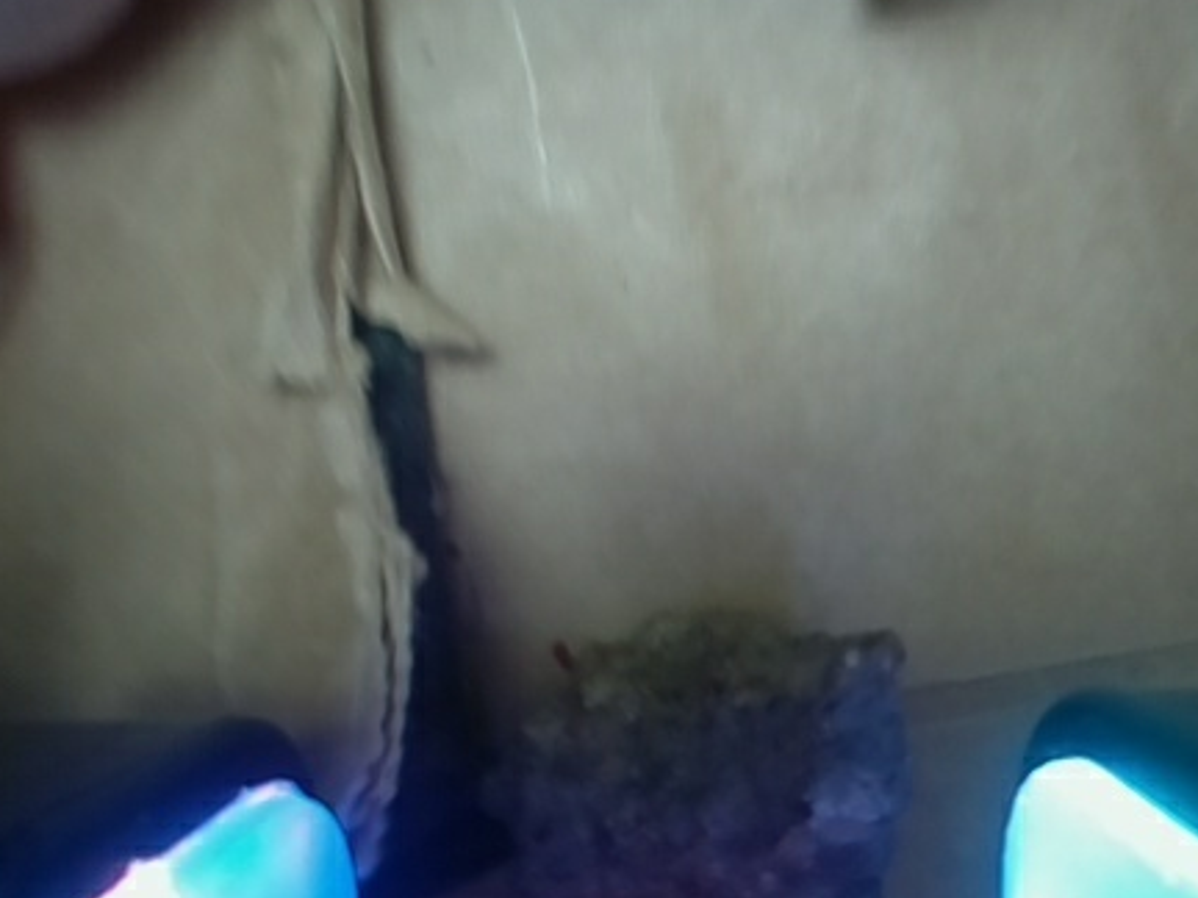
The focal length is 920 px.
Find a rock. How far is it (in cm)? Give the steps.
Position in the image: (705, 799)
Endpoints: (489, 789), (905, 802)
Apparent size = √((905 - 489)² + (802 - 789)²) = 416 px
True size ≈ 3.4 cm
Depth = focal length × true size / apparent size = 920 × 3.4 / 416 = 7.5 cm
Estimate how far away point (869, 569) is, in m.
0.095
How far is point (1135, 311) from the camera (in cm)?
9.2
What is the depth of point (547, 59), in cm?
8.7
